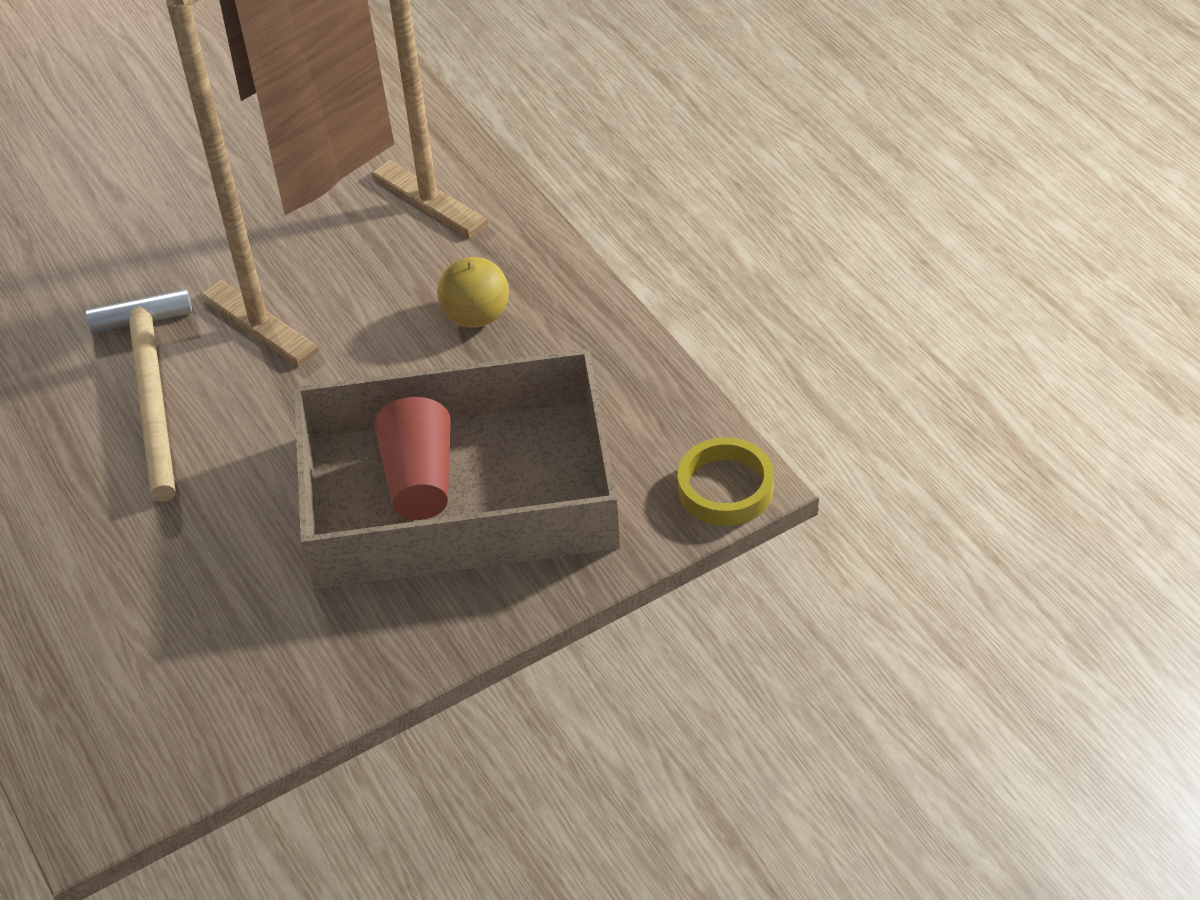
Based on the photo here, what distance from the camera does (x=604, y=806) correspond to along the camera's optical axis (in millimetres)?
2480

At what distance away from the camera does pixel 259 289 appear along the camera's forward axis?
6.872 ft

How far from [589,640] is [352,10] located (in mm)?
997

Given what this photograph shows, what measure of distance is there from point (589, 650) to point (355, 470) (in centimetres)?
72.7

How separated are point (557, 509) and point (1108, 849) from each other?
962 millimetres

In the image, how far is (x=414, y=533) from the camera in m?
1.859

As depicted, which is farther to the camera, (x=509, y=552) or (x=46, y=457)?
(x=46, y=457)

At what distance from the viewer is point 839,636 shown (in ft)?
8.637

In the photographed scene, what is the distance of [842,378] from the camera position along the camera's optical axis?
2.938 meters

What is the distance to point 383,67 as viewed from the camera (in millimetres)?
2425

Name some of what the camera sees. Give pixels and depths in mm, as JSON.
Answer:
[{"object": "cup", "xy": [415, 455], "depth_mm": 1913}]

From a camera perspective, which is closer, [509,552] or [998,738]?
[509,552]

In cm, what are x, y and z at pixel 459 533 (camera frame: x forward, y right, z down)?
(186.8, -13.4, 7.9)

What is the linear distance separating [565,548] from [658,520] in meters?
0.100

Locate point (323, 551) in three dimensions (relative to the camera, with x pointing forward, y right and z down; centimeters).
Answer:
(186.1, -26.2, 9.6)

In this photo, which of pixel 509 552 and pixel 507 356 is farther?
pixel 507 356

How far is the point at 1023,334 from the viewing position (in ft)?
9.774

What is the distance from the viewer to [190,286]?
7.174 ft
